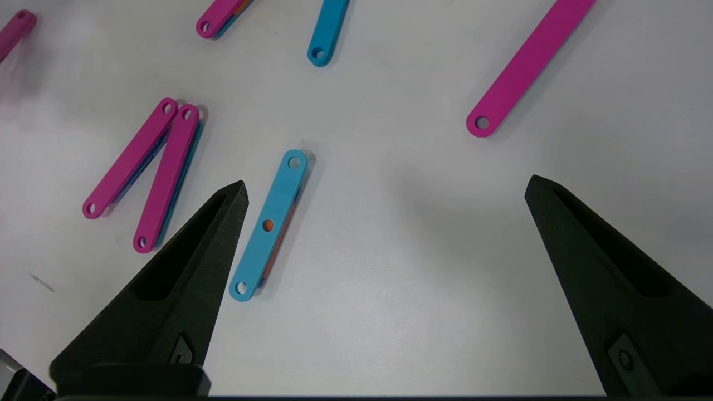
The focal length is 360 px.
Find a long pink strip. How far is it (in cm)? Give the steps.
Pixel: (184, 127)
Endpoints: (141, 252), (192, 104)
Apparent size = sqrt((192 - 141)**2 + (252 - 104)**2) = 157 px
Real size ~ 12.8 cm
Depth = focal length * real size / apparent size = 360 * 12.8 / 157 = 29.4 cm
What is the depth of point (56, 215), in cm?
33.8
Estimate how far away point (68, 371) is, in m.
0.063
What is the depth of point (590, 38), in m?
0.236
